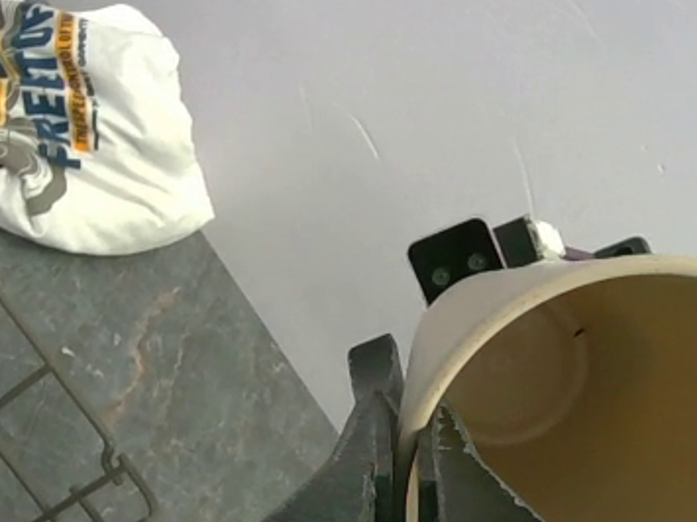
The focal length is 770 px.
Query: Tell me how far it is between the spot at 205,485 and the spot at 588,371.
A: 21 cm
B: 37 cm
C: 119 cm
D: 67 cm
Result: B
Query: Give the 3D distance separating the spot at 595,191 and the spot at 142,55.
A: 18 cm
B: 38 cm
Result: B
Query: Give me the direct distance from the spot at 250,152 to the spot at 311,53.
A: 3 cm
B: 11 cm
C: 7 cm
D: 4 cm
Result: B
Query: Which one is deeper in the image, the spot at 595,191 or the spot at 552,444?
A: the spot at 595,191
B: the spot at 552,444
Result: A
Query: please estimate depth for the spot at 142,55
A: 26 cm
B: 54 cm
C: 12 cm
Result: B
